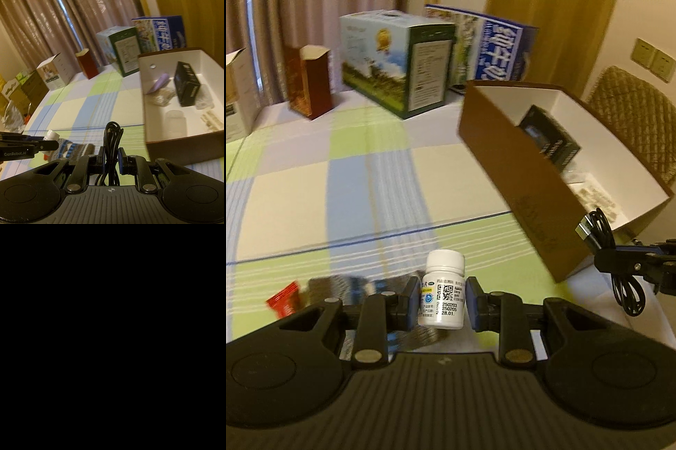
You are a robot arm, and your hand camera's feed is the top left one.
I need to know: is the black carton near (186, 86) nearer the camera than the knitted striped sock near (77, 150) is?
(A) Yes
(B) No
(A)
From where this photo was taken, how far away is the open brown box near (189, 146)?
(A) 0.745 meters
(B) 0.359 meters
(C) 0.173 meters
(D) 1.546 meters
(C)
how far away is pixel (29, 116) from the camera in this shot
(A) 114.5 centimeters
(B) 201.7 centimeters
(A)
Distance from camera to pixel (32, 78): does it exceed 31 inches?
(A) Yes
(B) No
(A)
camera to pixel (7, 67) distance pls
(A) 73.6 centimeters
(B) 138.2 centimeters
(B)
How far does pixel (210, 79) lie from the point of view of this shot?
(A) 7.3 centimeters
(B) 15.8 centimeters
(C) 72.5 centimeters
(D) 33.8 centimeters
(D)
